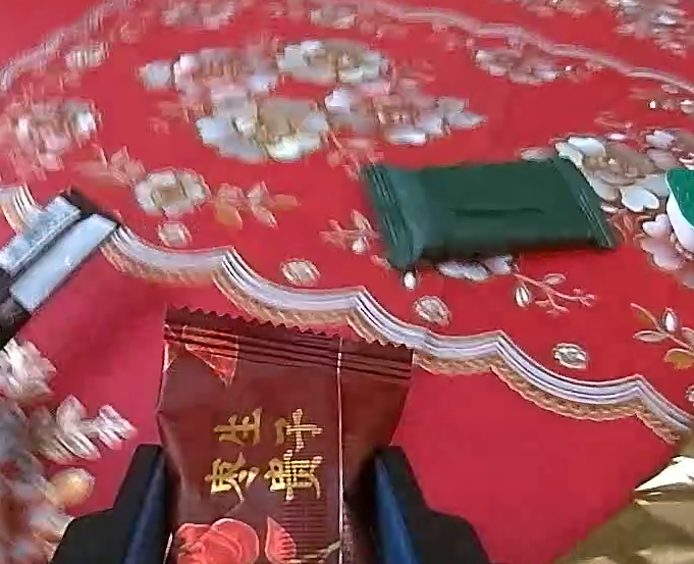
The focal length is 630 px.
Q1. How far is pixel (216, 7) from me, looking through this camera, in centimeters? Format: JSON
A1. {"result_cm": 37.9}

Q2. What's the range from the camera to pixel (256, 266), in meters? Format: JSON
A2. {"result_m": 0.217}

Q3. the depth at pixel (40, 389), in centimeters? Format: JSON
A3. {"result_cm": 17.6}

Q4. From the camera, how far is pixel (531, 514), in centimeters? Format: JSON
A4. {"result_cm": 15.8}

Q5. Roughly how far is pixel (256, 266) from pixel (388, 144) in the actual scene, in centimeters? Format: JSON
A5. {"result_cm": 9.4}

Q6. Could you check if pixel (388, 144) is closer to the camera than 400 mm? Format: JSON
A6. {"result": true}

